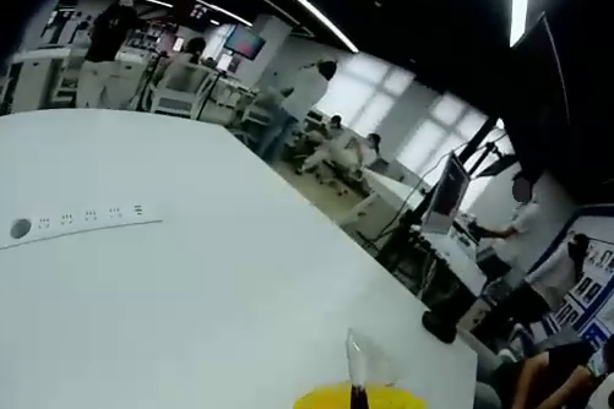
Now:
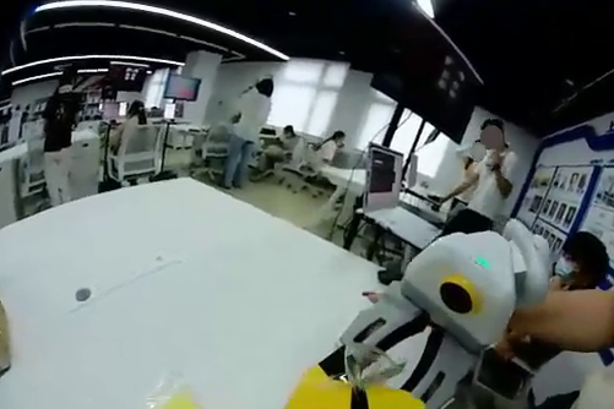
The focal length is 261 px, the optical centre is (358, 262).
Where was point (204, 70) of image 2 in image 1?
[270, 34]
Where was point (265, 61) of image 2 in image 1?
[332, 47]
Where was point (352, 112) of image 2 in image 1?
[403, 122]
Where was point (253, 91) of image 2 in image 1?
[313, 69]
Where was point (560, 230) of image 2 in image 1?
[579, 304]
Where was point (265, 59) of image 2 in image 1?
[333, 44]
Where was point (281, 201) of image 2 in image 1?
[306, 187]
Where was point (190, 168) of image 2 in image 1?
[226, 126]
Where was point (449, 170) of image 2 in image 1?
[485, 210]
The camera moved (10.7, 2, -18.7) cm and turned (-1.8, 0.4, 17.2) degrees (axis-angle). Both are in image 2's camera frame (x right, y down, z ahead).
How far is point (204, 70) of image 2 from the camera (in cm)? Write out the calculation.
Match in image 1: (270, 34)
Lens distortion: too large to triangulate
Estimated depth ≈ 410.5 cm
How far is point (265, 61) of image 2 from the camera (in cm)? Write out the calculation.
Match in image 1: (332, 47)
Lens distortion: too large to triangulate
Estimated depth ≈ 432.1 cm
